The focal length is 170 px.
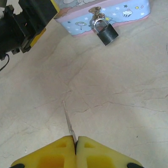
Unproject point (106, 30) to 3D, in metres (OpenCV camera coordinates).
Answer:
(0.041, -0.097, 0.303)

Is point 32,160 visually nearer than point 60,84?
Yes

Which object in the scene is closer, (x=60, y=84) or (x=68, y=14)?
(x=68, y=14)

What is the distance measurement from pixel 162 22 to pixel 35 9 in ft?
0.717

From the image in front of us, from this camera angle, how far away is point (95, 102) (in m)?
0.308

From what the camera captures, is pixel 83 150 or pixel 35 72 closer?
pixel 83 150

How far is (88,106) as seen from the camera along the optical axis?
311mm

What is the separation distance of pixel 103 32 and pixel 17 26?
149 mm

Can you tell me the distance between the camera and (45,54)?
0.405m

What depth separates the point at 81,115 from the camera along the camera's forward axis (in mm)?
312

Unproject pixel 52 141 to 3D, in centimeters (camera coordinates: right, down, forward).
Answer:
(-6.3, 11.4, 32.3)

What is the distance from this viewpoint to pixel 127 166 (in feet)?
0.207

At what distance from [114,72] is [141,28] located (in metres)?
0.095

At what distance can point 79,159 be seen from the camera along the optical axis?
6.7 centimetres

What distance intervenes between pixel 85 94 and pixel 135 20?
0.562 feet

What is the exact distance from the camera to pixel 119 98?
0.952ft

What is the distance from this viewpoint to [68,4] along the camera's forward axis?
31.1cm
